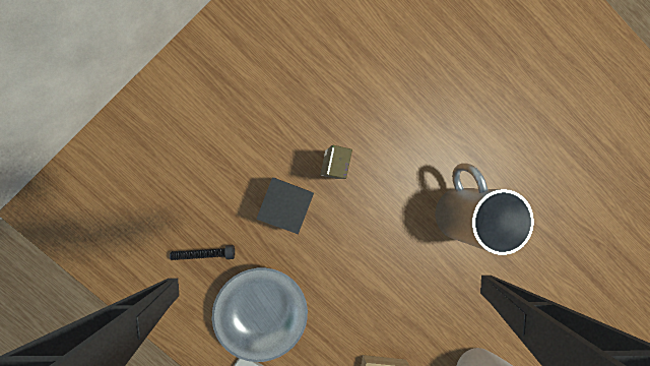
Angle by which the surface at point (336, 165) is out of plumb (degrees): 90
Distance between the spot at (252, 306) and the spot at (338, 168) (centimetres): 22.0
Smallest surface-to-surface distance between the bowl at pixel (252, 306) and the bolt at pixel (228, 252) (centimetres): 2.2
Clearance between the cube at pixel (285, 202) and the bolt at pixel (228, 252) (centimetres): 5.1
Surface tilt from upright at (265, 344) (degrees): 47
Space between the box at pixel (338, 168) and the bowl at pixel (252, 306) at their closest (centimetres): 13.2
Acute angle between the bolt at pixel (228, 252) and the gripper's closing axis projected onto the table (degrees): 2
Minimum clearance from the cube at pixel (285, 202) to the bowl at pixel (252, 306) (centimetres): 5.5
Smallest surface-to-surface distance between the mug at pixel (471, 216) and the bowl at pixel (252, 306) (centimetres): 20.7
